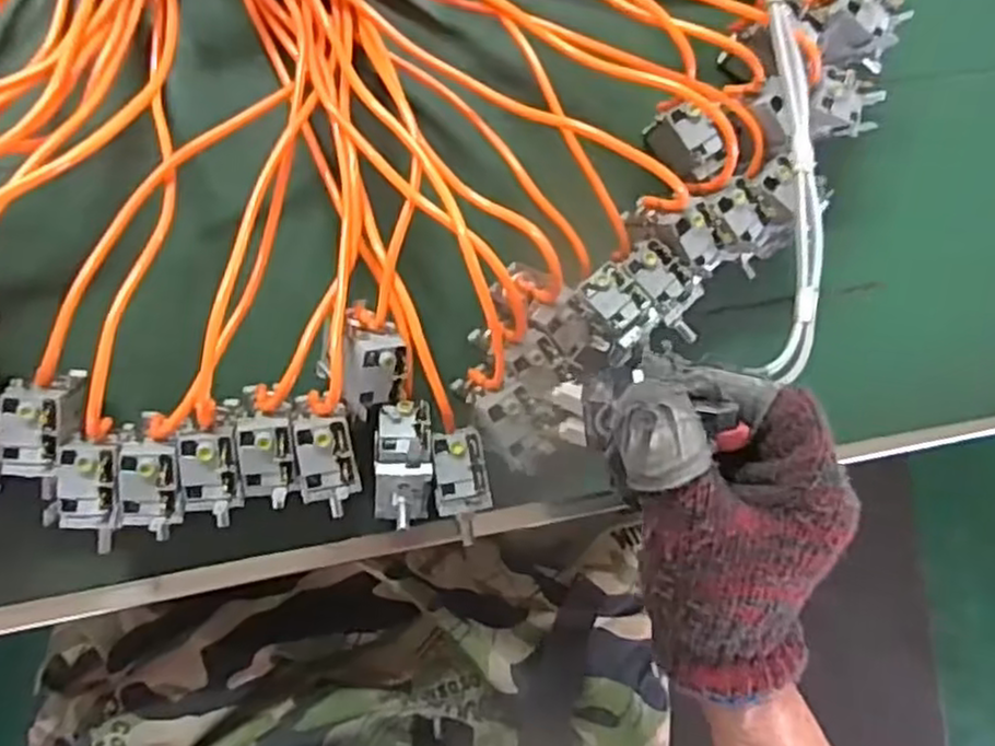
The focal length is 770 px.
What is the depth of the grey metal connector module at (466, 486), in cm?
36.2
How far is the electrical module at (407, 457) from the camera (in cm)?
35.4
